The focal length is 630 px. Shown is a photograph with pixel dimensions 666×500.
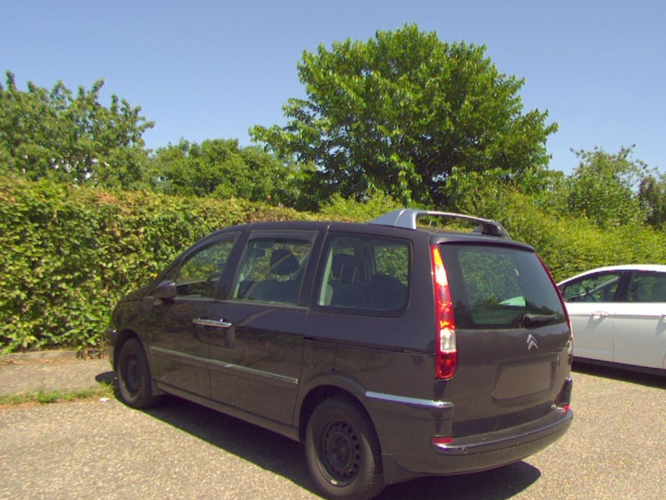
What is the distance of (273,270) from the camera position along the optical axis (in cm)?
511

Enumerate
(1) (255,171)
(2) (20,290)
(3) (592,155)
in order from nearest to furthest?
(2) (20,290) → (3) (592,155) → (1) (255,171)

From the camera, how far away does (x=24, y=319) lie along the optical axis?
24.2 ft

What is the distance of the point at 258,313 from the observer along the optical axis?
4.54 metres

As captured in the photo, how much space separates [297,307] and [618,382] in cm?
587

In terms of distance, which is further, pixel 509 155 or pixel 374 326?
pixel 509 155

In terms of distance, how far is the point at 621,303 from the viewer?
8773 millimetres

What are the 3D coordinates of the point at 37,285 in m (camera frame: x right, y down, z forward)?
(-3.64, 0.43, 7.90)

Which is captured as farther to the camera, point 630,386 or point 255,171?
point 255,171

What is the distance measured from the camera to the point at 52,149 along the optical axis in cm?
1688

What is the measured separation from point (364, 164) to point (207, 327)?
1927 centimetres

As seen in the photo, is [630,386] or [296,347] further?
[630,386]

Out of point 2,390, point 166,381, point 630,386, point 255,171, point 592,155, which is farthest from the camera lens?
point 255,171

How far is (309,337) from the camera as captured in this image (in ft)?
13.5

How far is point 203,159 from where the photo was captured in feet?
128

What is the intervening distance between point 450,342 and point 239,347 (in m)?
1.75

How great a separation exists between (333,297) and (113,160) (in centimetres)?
1562

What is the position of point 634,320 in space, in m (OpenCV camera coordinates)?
(4.15, 0.93, 8.58)

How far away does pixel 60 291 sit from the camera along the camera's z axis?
7657 mm

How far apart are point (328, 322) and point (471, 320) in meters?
0.93

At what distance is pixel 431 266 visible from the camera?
3676 millimetres

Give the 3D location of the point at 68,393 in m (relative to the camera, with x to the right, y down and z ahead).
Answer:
(-2.50, 1.31, 5.99)

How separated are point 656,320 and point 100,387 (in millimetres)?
6997
